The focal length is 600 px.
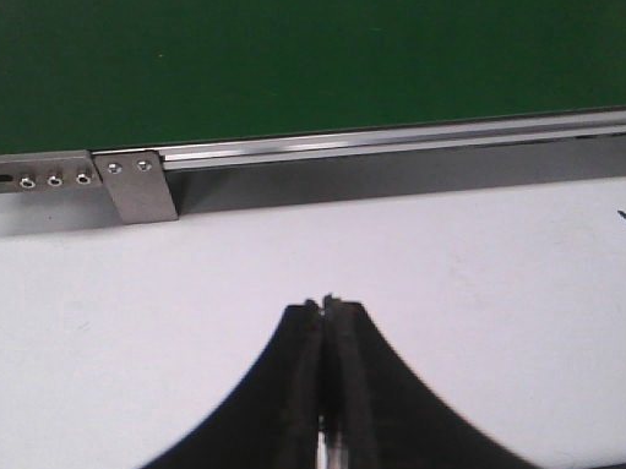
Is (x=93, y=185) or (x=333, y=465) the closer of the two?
(x=333, y=465)

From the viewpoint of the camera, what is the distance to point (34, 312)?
0.34 meters

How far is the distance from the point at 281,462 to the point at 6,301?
0.33 metres

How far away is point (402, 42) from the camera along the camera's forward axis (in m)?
0.36

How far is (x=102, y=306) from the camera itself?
34.8 cm

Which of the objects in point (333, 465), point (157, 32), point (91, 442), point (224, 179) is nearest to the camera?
point (333, 465)

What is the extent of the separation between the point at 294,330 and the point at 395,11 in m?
0.32

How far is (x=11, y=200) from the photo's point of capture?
14.98 inches

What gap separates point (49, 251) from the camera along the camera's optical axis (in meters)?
0.36

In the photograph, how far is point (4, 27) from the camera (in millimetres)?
360

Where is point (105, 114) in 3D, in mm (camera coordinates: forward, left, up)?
(330, 114, 66)

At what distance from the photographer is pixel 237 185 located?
0.39 metres

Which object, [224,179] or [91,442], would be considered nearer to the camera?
[91,442]

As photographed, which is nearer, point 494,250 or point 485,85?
point 485,85

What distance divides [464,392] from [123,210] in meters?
0.22

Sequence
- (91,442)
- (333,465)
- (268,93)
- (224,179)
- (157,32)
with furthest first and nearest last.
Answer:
1. (224,179)
2. (157,32)
3. (268,93)
4. (91,442)
5. (333,465)

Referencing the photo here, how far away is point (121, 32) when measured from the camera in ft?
1.19

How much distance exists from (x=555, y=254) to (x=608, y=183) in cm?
7.0

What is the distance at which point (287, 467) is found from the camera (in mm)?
68

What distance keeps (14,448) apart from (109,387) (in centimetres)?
5.1

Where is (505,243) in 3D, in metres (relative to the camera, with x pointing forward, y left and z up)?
(0.375, -0.120, -0.005)

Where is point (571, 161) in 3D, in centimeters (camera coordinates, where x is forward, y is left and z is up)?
(40.7, -17.6, 5.0)

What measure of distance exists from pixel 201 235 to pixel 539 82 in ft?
0.73
